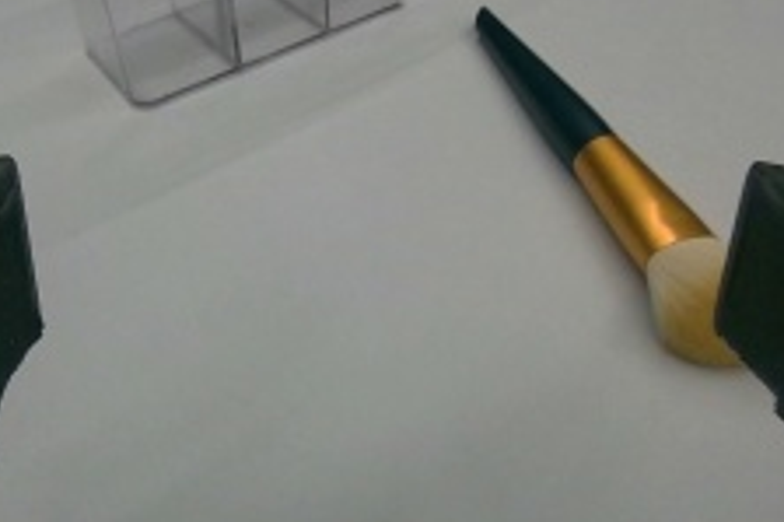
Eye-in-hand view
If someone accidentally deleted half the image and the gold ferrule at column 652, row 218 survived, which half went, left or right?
left
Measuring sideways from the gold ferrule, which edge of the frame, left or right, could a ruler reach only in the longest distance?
left
